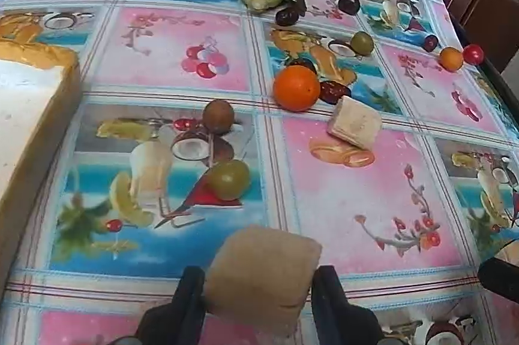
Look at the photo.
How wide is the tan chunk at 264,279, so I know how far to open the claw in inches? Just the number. 1.2
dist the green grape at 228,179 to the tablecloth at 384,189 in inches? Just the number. 4.7
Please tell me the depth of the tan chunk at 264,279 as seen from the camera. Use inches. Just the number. 4.2
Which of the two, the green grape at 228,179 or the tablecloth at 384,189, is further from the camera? tablecloth
